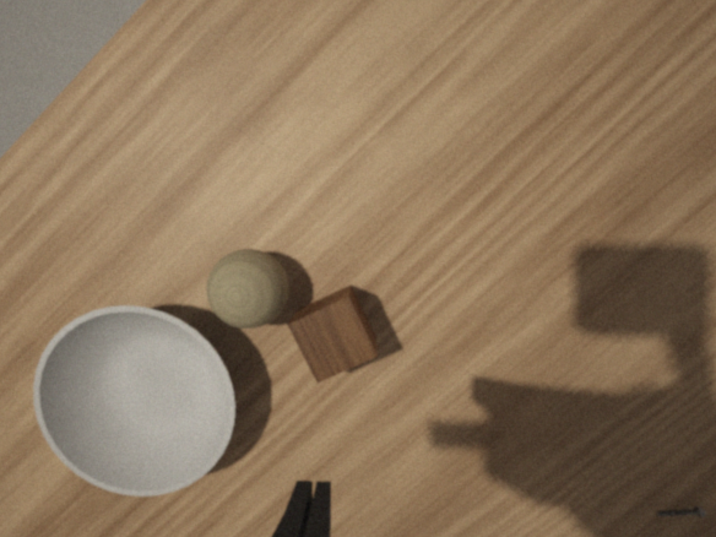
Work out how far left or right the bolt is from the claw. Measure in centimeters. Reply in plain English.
19.3 cm to the right to line up with the bolt.
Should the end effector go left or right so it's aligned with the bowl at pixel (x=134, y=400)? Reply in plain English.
Easy: left.
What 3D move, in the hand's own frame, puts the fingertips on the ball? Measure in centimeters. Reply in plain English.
That's 4.2 cm to the left, 2.7 cm up and 10.5 cm forward.
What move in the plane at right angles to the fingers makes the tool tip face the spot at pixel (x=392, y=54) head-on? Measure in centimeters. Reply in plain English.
2.5 cm to the right and 13.9 cm up, then it's aligned.
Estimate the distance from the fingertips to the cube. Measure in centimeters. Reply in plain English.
I estimate 11.2 cm.
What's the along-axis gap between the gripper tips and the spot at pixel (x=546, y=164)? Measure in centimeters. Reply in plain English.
Around 14.5 cm forward.
